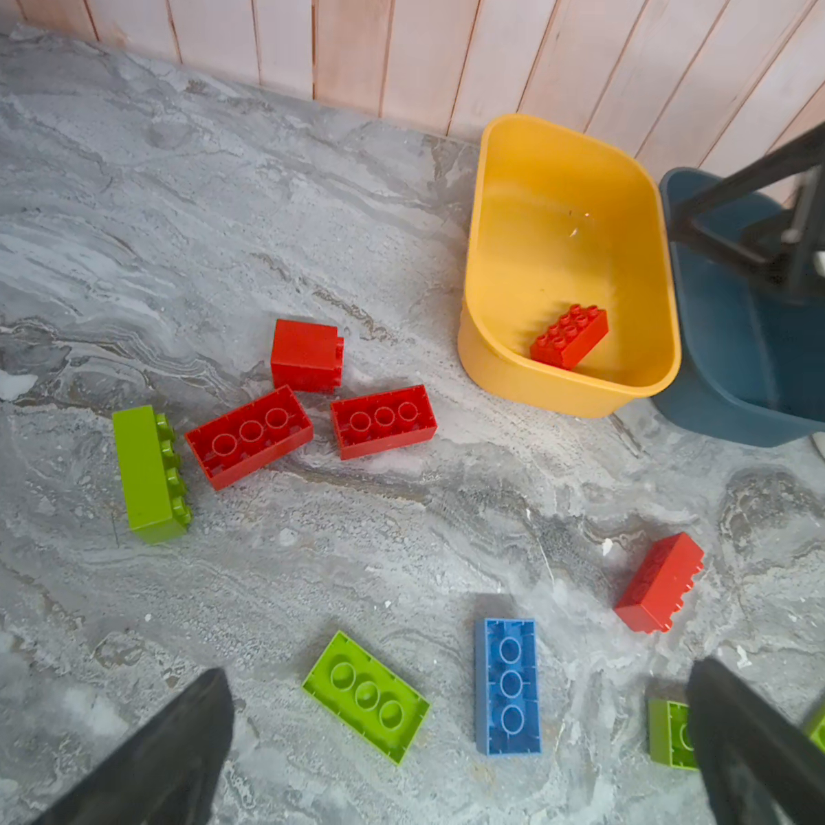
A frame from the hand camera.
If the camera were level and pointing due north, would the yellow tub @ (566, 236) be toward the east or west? east
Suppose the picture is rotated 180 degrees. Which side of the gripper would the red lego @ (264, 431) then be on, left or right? right
